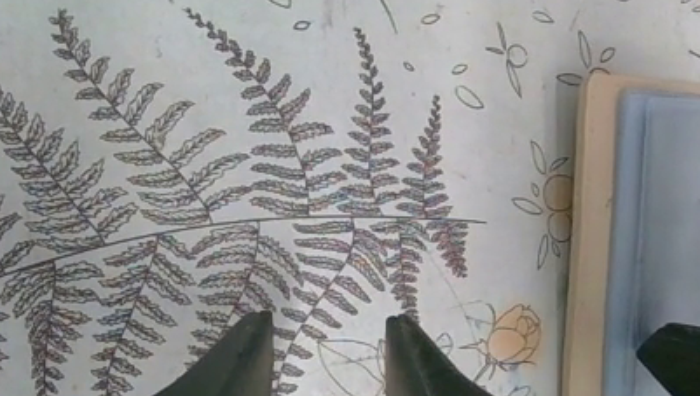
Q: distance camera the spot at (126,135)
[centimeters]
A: 16.8 cm
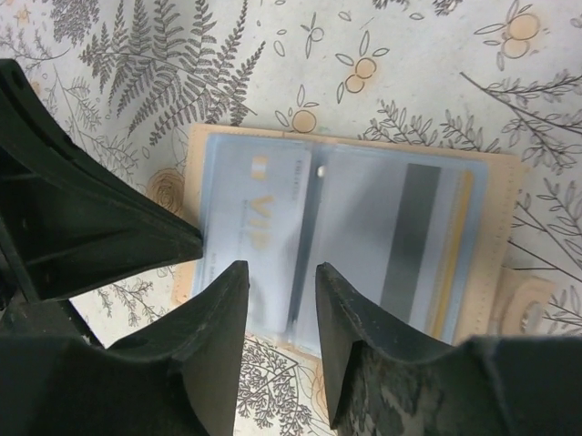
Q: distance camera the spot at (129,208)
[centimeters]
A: 18.2 cm
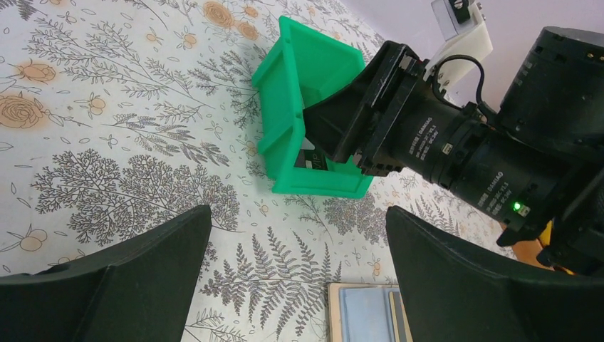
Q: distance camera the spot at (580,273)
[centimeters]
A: 17.2 cm
